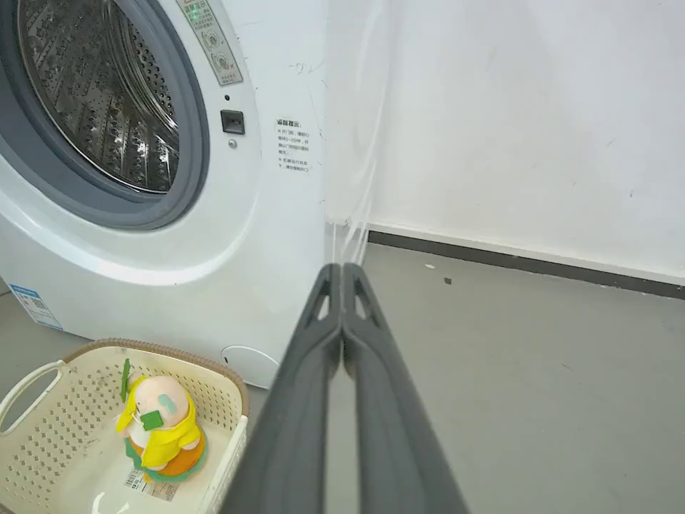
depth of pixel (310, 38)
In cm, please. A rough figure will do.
26 centimetres.
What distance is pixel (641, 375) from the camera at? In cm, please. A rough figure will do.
70 centimetres.
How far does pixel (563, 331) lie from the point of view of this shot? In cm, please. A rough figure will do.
78 centimetres.
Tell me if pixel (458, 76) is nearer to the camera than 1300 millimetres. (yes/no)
Yes.
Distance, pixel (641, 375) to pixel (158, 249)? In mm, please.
917 millimetres.
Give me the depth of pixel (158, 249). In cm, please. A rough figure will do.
48 centimetres.
